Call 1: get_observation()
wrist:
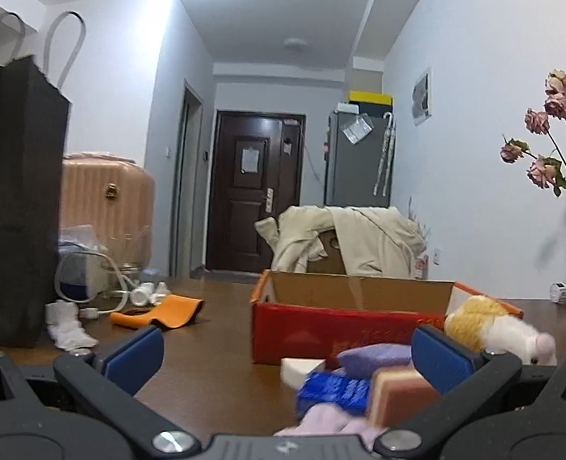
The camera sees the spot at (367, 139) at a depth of three hundred twenty-six centimetres.
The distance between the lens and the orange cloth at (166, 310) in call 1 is fifty-four centimetres.
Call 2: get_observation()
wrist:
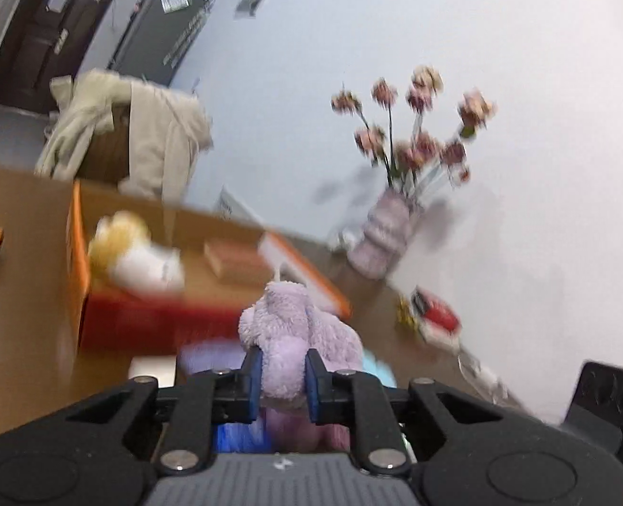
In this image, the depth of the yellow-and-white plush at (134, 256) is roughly thirty-five centimetres.
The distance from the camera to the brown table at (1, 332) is twenty-one centimetres.
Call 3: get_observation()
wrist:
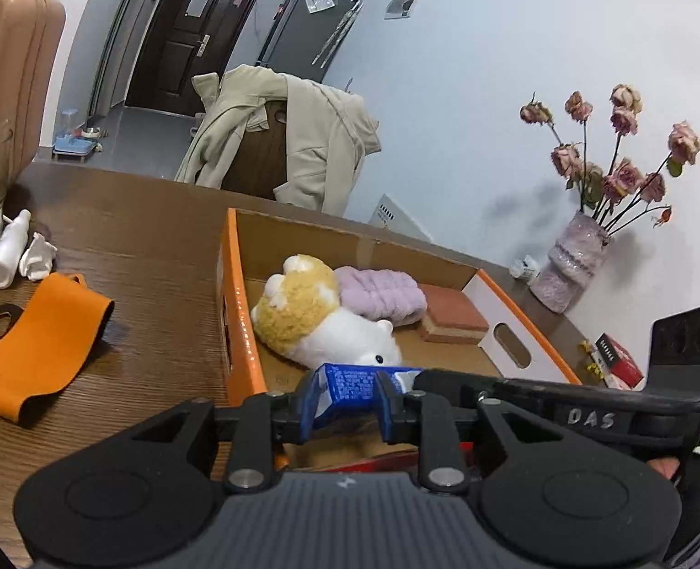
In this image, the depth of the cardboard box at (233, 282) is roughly nineteen centimetres.
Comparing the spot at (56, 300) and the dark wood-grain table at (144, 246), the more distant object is the dark wood-grain table at (144, 246).
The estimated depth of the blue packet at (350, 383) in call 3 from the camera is fifteen centimetres.
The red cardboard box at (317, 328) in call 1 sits forty-one centimetres from the camera.
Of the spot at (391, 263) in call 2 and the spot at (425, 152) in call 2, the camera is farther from the spot at (391, 263) in call 2.
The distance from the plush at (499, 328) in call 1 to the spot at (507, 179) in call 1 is one hundred twenty-seven centimetres.
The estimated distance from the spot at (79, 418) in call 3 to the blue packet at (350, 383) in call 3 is sixteen centimetres.
